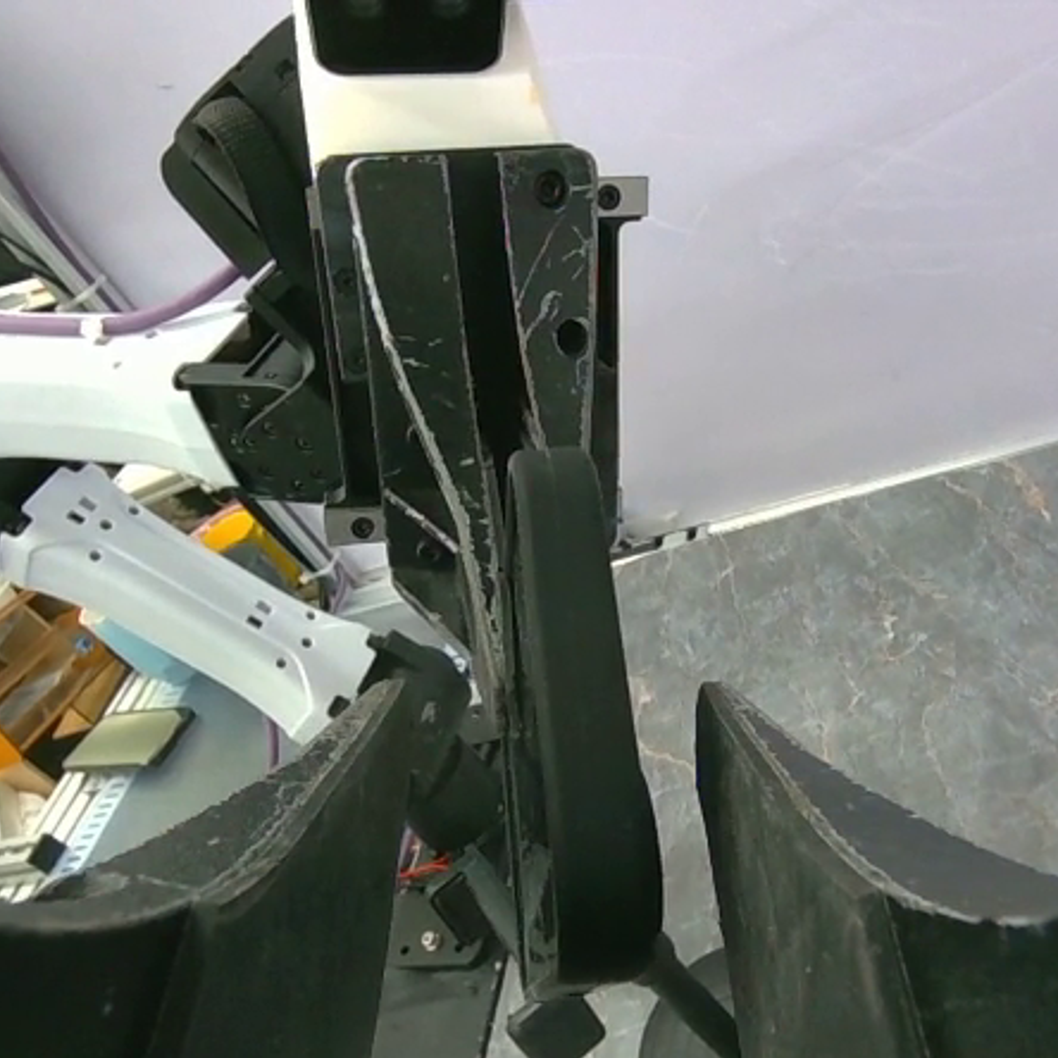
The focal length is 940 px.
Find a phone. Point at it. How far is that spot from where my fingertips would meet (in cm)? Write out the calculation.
Where the fingertips would meet: at (556, 704), depth ≈ 14.9 cm
Phone: at (577, 692), depth ≈ 11.7 cm
Ahead = object depth − fingertip depth = 11.7 − 14.9 = -3.2 cm
Right of the fingertips ≈ 0.3 cm
Down from the fingertips ≈ -0.6 cm
Total distance = √(ahead² + right² + down²) = √((-3.2)² + 0.3² + (-0.6)²) = 3.3 cm
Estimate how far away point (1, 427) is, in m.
0.398
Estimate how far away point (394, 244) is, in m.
0.195
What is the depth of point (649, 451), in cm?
77.0
